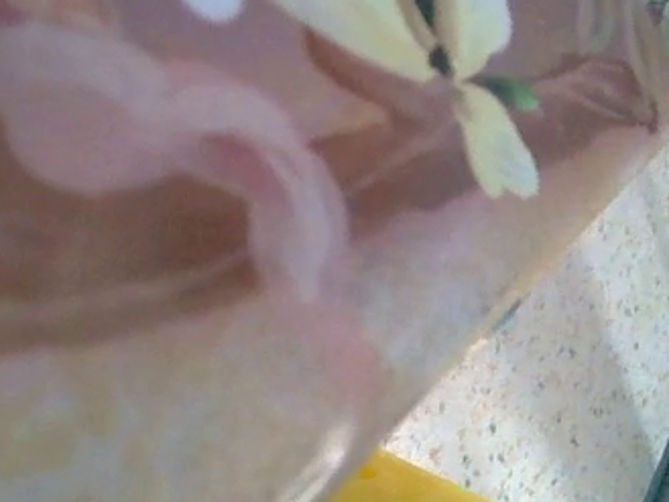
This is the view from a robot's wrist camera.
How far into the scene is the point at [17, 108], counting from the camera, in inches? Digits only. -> 1.8
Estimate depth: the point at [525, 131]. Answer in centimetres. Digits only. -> 8.3
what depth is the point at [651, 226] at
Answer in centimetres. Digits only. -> 38.4
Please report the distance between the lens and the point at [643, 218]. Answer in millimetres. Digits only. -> 378
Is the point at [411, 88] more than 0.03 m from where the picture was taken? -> Yep
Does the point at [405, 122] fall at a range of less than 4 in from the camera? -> Yep
